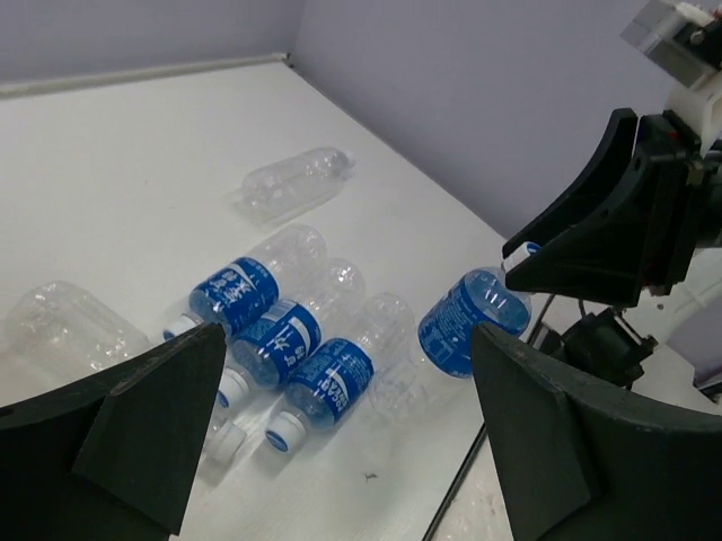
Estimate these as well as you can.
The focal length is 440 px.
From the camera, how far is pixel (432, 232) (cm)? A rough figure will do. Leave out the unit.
73
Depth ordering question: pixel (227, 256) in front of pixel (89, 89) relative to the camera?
Yes
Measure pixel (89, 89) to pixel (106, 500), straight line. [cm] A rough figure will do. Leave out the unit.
71
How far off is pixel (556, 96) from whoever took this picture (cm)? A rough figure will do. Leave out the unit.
71
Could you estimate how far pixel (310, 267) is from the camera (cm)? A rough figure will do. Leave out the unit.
51
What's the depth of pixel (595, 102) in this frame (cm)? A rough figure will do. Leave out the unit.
69
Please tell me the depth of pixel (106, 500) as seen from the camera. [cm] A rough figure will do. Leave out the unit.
8
